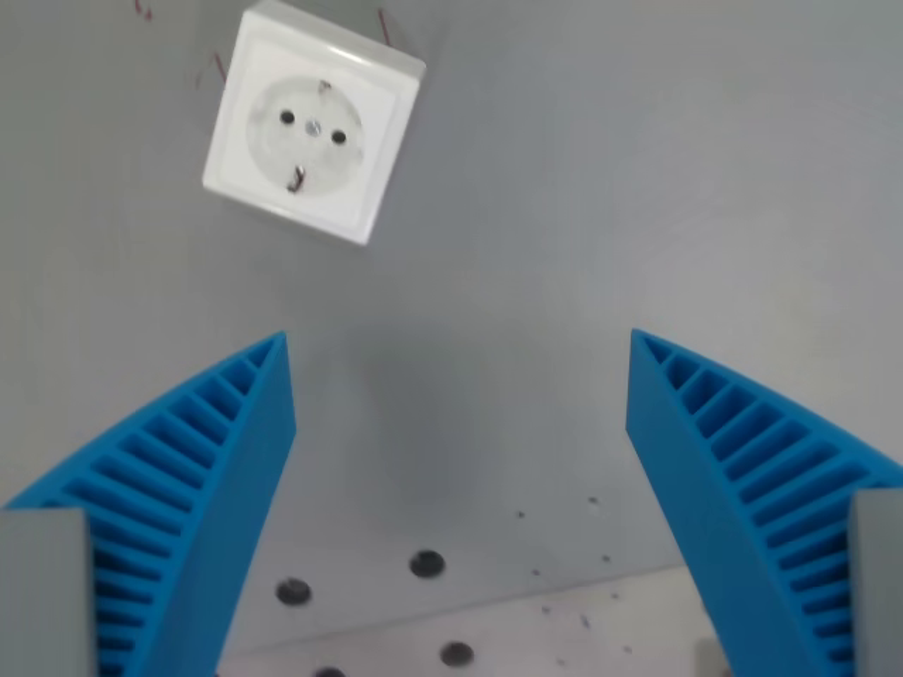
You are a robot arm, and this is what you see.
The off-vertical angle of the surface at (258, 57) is 89°.
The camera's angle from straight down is 25°.
